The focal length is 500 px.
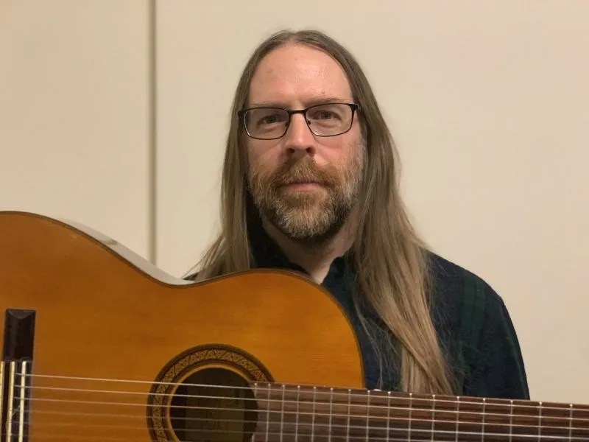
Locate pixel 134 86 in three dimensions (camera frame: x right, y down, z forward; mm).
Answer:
(-377, -316, 1177)

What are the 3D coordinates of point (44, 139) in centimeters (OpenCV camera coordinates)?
(-59, -19, 118)

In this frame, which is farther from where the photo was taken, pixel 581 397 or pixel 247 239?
pixel 581 397

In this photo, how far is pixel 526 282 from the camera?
3.61 ft

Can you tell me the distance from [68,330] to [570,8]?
46.5 inches

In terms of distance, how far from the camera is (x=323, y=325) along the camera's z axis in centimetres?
64

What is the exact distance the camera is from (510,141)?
1.11m

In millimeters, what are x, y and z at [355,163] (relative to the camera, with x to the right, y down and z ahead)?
(107, -99, 869)

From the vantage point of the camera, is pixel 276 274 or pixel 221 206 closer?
pixel 276 274

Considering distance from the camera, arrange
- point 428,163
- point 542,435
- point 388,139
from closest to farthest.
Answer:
point 542,435 < point 388,139 < point 428,163

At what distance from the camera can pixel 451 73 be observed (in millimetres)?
1120

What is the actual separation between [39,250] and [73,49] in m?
0.71

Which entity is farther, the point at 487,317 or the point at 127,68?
the point at 127,68

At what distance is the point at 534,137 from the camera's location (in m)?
1.10

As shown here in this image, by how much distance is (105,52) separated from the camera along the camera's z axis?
117cm

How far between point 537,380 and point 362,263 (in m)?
0.55

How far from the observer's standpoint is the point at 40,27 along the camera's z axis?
1180mm

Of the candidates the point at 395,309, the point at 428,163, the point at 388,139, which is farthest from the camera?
the point at 428,163

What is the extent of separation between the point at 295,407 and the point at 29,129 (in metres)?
0.95

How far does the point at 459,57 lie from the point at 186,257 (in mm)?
768

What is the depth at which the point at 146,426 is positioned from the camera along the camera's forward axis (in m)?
0.63

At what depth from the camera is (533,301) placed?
110cm

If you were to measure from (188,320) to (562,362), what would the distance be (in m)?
0.87
